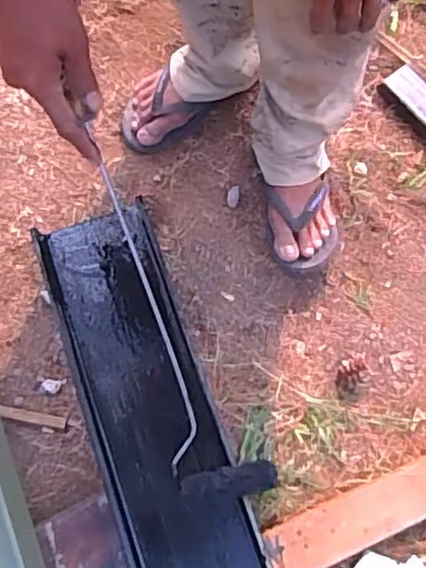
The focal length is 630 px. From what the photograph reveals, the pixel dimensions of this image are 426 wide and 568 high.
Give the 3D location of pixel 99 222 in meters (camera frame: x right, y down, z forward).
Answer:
(-0.152, -0.083, 0.844)

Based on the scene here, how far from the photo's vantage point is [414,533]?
85.3cm

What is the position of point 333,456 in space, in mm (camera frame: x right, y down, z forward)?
(161, 229, 859)

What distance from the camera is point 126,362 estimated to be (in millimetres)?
810

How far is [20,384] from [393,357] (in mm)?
527

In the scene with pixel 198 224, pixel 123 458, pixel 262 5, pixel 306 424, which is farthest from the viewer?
pixel 198 224

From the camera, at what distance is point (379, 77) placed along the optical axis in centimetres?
99.9

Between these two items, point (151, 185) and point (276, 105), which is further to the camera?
point (151, 185)

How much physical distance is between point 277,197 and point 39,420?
17.73 inches

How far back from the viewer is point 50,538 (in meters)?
0.805

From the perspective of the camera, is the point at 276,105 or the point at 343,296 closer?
the point at 276,105

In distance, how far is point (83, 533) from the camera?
2.637 feet

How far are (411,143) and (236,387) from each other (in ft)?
1.548

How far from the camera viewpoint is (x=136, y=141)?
965mm

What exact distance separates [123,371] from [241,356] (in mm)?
184

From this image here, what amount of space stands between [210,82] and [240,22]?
108 millimetres

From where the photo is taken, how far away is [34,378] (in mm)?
899

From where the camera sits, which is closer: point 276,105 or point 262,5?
point 262,5

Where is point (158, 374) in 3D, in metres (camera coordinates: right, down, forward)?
(-0.068, 0.113, 0.811)

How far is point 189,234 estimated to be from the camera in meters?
0.954

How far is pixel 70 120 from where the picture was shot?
0.526m

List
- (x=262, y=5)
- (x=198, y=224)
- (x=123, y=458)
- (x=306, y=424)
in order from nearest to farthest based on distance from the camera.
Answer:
(x=262, y=5), (x=123, y=458), (x=306, y=424), (x=198, y=224)

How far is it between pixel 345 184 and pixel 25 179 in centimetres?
49.7
